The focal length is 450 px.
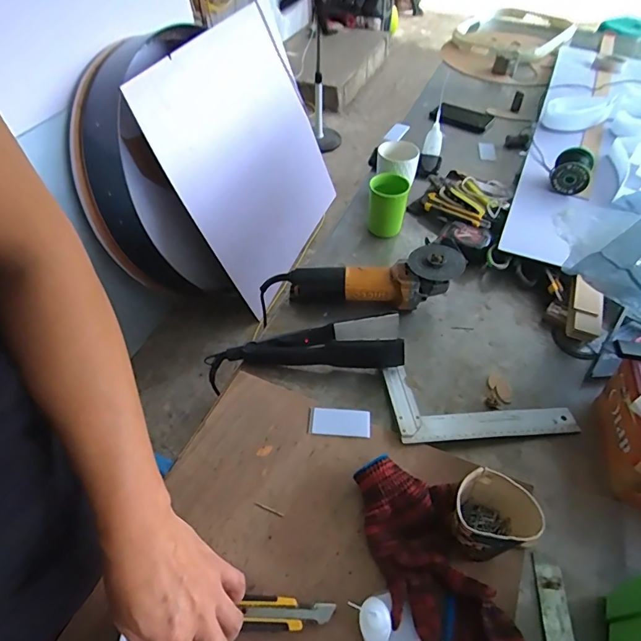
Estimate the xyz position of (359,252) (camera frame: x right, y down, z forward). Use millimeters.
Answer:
(77, -132, 869)

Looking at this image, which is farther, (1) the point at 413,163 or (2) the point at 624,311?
(1) the point at 413,163

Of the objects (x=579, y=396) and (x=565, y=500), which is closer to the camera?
(x=565, y=500)

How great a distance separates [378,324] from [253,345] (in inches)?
7.65

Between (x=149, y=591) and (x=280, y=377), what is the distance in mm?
358

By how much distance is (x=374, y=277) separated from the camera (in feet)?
2.411

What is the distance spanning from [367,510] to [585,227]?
491mm

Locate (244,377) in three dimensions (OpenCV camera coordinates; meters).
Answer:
(-0.111, 0.084, 0.651)

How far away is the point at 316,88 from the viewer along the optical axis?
7.365ft

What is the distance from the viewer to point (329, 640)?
45.1cm

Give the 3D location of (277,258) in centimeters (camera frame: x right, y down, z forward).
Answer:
(-19.7, -28.1, 203.9)

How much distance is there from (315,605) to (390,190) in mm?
657

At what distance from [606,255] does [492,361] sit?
214mm

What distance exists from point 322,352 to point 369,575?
0.295 meters

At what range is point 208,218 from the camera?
2.037m

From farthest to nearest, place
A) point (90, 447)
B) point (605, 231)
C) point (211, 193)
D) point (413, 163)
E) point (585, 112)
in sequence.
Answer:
point (211, 193) → point (585, 112) → point (413, 163) → point (605, 231) → point (90, 447)

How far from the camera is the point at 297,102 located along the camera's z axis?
179.6cm

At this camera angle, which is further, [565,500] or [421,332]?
[421,332]

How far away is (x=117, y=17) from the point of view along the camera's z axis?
145.0cm

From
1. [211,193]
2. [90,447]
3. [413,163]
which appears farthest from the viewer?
[211,193]

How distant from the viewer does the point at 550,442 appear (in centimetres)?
60.9

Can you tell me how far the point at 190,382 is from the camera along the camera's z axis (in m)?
1.530

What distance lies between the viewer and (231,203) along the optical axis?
6.676ft
